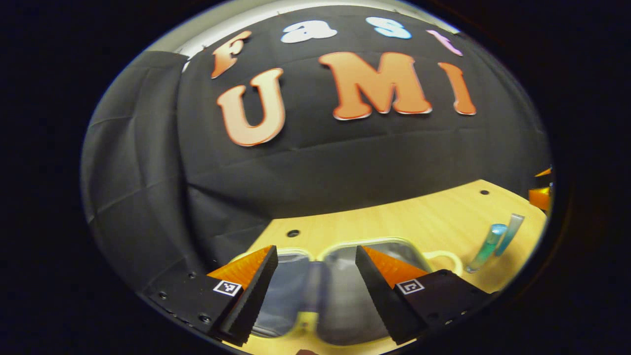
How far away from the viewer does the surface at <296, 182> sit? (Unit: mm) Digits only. 645
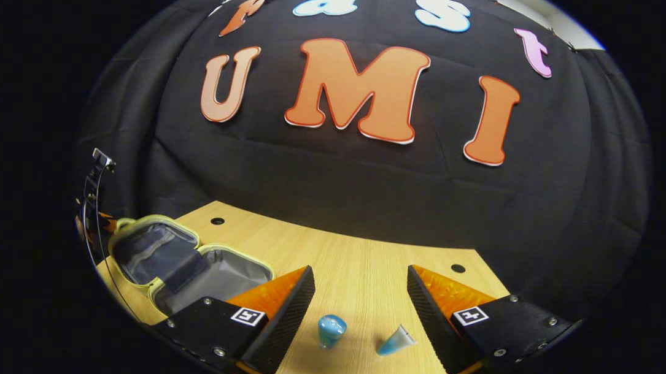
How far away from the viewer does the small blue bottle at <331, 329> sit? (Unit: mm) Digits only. 201
